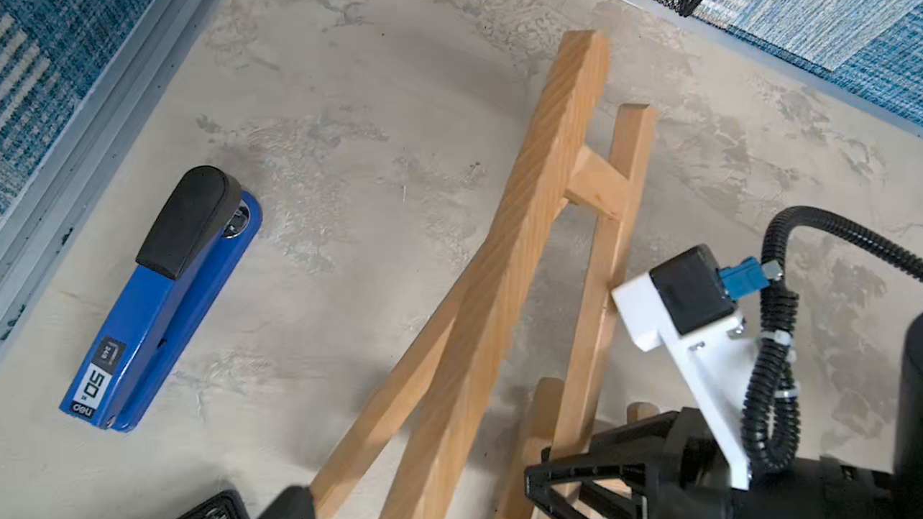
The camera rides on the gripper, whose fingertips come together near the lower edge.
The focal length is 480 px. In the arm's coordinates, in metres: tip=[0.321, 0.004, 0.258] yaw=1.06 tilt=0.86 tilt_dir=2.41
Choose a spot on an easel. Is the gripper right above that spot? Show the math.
Easel: pixel (557, 174)
Spot straight below the gripper: (444, 484)
Gap right in the image ≈ 0.037 m
Gap up in the image ≈ 0.098 m
Image right, in the arm's axes = (cos(yaw), sin(yaw)) = (cos(1.06), sin(1.06)) = (0.489, 0.872)
Image up, in the arm's axes = (-sin(yaw), cos(yaw)) = (-0.872, 0.489)
Move = gap right × image right + gap up × image up = 0.037 × (0.489, 0.872) + 0.098 × (-0.872, 0.489) = (-0.067, 0.080) m
New position = tip + move = (0.321, 0.004) + (-0.067, 0.080) = (0.254, 0.084) m
Length of the move = √((-0.067)² + 0.080²) = 0.104 m
Lined up (within 0.02 m)? 0.104 ≥ 0.02, so no
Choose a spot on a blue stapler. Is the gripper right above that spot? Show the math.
Blue stapler: pixel (207, 222)
Spot straight below the gripper: (444, 484)
Gap right in the image ≈ -0.122 m
Gap up in the image ≈ 0.121 m
Image right, in the arm's axes = (cos(yaw), sin(yaw)) = (cos(1.06), sin(1.06)) = (0.489, 0.872)
Image up, in the arm's axes = (-sin(yaw), cos(yaw)) = (-0.872, 0.489)
Move = gap right × image right + gap up × image up = -0.122 × (0.489, 0.872) + 0.121 × (-0.872, 0.489) = (-0.165, -0.047) m
New position = tip + move = (0.321, 0.004) + (-0.165, -0.047) = (0.156, -0.043) m
Length of the move = √((-0.165)² + (-0.047)²) = 0.172 m
Lined up (within 0.02 m)? 0.172 ≥ 0.02, so no
